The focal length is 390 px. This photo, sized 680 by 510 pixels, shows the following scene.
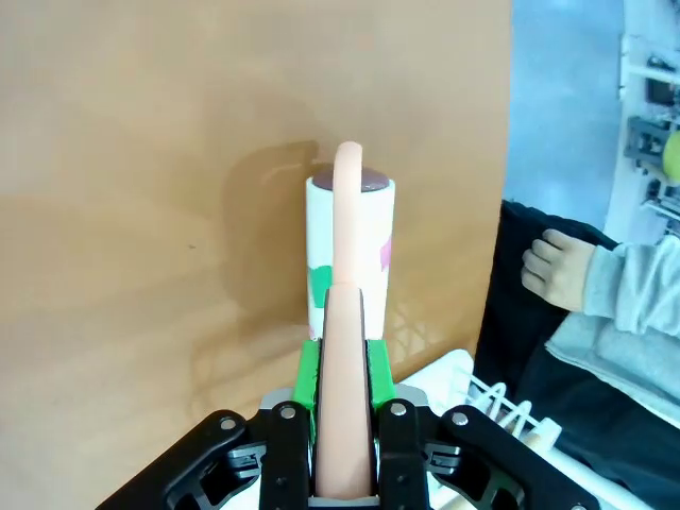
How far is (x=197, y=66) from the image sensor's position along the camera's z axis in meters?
0.159

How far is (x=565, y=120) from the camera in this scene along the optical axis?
155.8 cm

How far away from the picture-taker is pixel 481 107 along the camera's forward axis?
272 mm

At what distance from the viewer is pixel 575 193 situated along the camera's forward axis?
6.162 feet

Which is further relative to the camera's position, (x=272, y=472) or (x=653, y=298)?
(x=653, y=298)

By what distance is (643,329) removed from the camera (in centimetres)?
34.9

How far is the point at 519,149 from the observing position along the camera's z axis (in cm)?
143.1

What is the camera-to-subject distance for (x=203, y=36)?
0.153 m

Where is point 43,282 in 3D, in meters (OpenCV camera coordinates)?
(-0.149, 0.011, 0.154)

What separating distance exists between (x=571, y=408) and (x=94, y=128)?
578 millimetres

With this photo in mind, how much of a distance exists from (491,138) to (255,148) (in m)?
0.201

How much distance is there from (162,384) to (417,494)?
0.628ft

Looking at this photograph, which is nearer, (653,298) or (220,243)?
(220,243)

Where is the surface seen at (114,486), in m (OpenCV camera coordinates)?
(-0.171, 0.171, 0.222)

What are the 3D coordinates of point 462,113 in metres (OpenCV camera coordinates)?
(0.092, -0.110, 0.263)

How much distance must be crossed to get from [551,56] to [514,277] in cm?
137.8

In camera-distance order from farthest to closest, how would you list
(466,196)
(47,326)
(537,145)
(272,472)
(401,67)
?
1. (537,145)
2. (466,196)
3. (401,67)
4. (47,326)
5. (272,472)

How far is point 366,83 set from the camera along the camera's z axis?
21.2 cm

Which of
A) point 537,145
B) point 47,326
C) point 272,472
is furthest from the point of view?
point 537,145

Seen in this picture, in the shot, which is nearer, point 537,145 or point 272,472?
point 272,472

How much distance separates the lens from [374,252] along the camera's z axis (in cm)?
17.9

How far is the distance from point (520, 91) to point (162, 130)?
151.8cm

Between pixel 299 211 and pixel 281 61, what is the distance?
8.7cm
